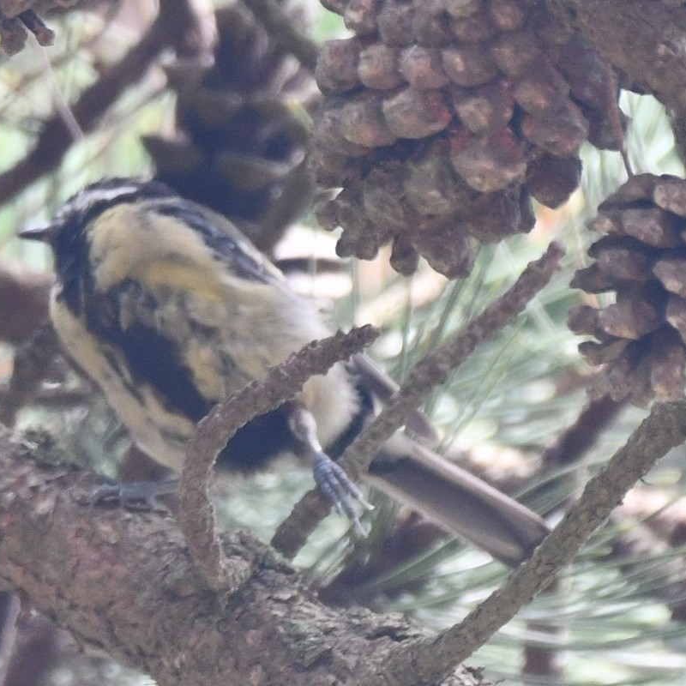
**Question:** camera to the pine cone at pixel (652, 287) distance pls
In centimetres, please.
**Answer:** I'd estimate 36.2 cm.

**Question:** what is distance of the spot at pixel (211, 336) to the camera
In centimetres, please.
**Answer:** I'd estimate 57.4 cm.

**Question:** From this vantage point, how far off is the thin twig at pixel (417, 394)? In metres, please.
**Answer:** Roughly 0.422 m.

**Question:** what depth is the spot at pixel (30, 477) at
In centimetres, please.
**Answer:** Roughly 46.6 cm from the viewpoint.

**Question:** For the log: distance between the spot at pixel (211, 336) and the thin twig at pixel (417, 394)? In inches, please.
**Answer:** Around 6.3 in.

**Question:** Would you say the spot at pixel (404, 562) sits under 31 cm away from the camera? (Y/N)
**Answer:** N

